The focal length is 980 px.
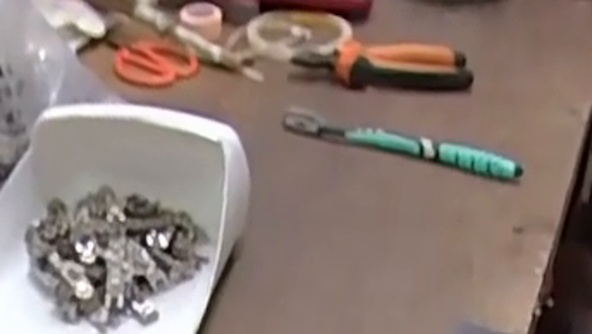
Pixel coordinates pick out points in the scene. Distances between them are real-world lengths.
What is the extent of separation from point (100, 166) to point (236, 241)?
4.10 inches

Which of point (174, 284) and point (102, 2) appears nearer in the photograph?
point (174, 284)

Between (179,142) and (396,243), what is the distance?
16.1 centimetres

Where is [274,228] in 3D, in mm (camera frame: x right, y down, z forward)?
(-15, 41, 666)

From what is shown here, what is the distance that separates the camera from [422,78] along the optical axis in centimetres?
87.0

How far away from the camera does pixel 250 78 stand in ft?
2.912

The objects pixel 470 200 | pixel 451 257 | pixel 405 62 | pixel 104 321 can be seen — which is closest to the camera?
pixel 104 321

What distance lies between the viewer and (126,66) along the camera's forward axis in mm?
869

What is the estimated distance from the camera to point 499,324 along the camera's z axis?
59.1cm

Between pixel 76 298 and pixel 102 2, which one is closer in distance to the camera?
pixel 76 298

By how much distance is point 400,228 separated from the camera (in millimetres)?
674

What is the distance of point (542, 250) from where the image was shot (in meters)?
0.654

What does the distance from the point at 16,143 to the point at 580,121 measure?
0.458 metres

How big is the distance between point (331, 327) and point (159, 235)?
12.4 centimetres

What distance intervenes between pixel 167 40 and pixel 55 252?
1.081 feet

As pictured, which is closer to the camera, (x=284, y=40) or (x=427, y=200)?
(x=427, y=200)

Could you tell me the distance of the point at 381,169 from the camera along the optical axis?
759 mm

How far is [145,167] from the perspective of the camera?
64.2 cm

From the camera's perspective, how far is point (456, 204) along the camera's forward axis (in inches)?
27.53

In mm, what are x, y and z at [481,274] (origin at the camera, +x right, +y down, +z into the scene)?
(116, 68, 627)

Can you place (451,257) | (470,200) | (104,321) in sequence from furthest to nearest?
(470,200)
(451,257)
(104,321)

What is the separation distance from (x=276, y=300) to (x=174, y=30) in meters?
0.377

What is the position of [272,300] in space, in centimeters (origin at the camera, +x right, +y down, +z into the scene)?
(-1.5, 8.3, 61.2)
